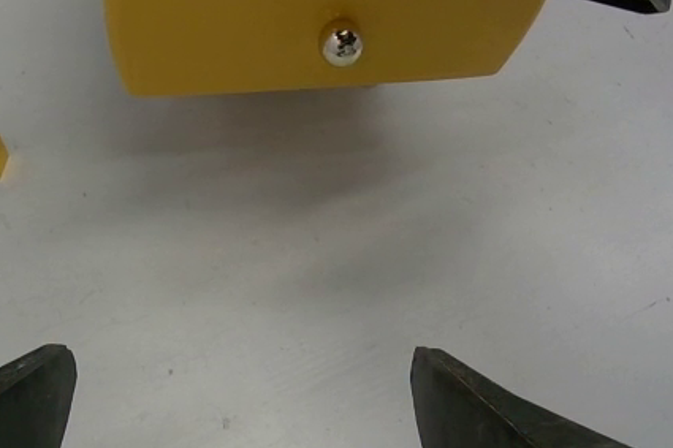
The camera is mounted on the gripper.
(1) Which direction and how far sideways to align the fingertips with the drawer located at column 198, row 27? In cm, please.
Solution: 2.7 cm left, roughly.
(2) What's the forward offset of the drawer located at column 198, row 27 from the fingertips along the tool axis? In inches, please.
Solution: That'd be 8.1 in.
